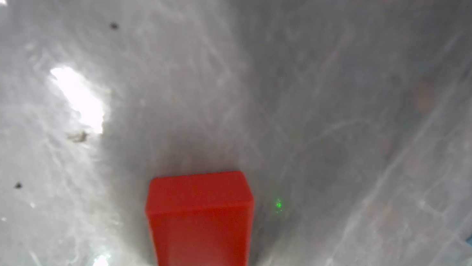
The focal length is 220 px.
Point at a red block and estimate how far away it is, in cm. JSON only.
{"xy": [199, 207], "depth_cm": 6.2}
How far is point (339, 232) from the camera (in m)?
0.10
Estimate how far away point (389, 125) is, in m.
0.07
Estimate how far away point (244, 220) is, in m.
0.07
